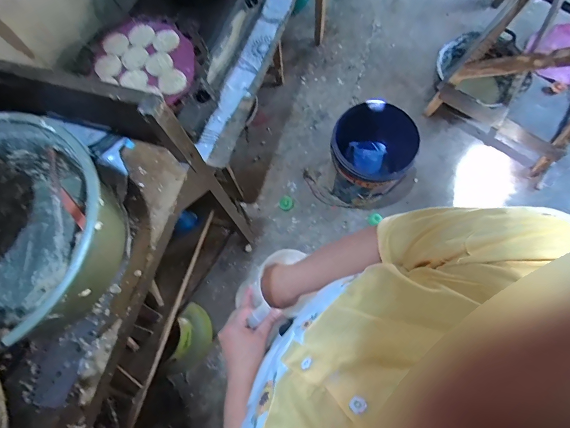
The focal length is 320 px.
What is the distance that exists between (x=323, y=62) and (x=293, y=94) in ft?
0.85

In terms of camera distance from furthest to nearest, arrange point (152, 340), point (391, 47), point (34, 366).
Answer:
point (391, 47) > point (152, 340) > point (34, 366)

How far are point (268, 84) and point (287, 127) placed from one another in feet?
0.79

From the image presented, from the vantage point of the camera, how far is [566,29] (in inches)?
60.34

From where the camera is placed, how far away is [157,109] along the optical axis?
1.873 ft

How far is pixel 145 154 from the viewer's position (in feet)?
2.41

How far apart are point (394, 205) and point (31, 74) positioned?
4.265 feet

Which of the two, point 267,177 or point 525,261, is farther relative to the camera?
point 267,177

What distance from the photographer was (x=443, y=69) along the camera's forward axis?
1550 millimetres

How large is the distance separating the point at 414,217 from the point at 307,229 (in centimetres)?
105.9

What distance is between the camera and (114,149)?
29.19 inches

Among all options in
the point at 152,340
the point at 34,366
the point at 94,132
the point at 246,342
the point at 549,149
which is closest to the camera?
the point at 246,342

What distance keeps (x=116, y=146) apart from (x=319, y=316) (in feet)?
2.07

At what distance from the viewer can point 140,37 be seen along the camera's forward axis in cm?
103.7

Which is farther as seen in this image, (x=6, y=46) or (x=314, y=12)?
(x=314, y=12)

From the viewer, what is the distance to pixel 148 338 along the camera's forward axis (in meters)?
0.89

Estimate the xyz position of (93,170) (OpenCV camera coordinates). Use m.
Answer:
(-0.314, -0.071, 0.538)

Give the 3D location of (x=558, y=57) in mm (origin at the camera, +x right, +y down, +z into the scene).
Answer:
(853, -486, 987)

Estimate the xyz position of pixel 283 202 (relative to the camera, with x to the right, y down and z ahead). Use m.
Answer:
(-0.003, -0.052, 1.469)

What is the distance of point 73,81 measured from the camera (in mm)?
575

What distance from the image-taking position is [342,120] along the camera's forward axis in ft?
4.38

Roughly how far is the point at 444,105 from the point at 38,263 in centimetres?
155.9
